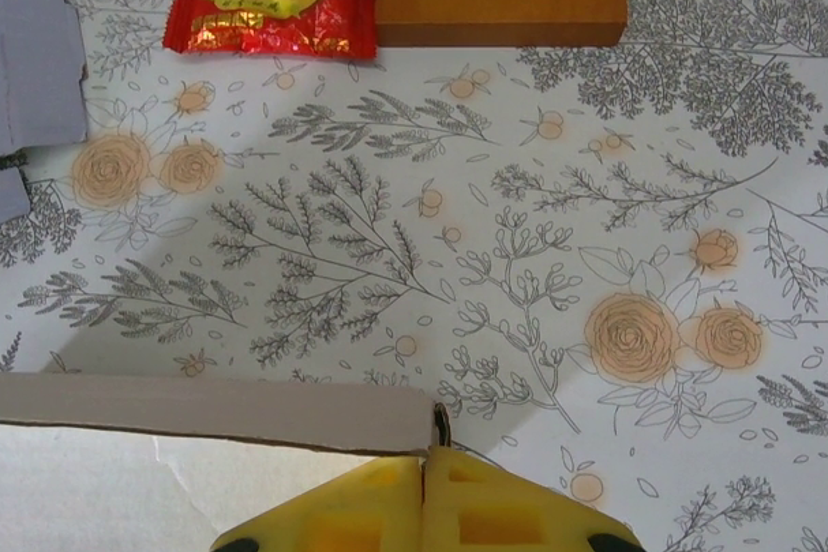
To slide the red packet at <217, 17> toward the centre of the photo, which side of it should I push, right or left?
left
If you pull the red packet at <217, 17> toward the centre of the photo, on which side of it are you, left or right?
right
